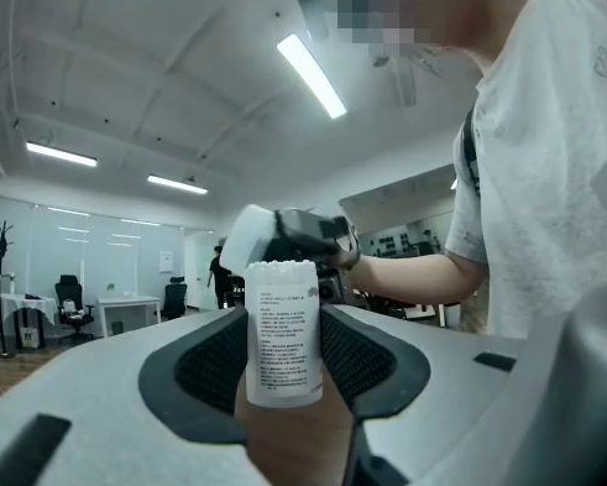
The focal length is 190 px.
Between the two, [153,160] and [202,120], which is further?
[153,160]

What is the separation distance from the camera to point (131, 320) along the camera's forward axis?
8.616 feet

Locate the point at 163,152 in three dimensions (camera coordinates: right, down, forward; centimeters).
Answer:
(-267.6, -168.6, 271.6)

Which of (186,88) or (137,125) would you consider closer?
(186,88)

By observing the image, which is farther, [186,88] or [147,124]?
[147,124]

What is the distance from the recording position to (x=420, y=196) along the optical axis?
364.2 cm

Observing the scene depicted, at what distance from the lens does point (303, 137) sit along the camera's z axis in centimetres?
355.3

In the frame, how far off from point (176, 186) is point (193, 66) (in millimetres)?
2071

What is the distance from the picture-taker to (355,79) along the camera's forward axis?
225.1 centimetres

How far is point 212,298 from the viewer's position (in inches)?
179.32

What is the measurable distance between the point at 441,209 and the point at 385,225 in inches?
49.70

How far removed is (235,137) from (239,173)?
154.6 cm

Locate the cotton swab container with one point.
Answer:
(284, 330)

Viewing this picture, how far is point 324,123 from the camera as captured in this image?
3252mm

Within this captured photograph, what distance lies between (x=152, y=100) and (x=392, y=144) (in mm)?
4006

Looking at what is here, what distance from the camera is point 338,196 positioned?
3262mm

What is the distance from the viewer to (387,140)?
2.842 meters

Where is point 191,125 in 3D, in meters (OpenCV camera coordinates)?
(-1.987, -2.073, 2.544)
